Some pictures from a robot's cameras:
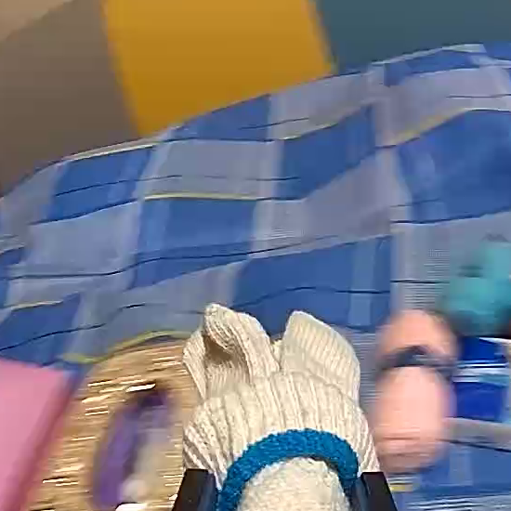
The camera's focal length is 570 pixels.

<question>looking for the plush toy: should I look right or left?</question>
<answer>right</answer>
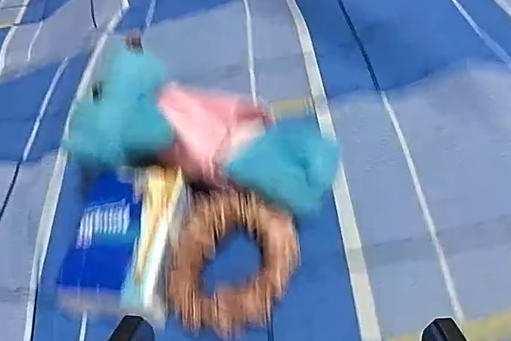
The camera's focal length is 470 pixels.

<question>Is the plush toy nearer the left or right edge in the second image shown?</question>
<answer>left</answer>
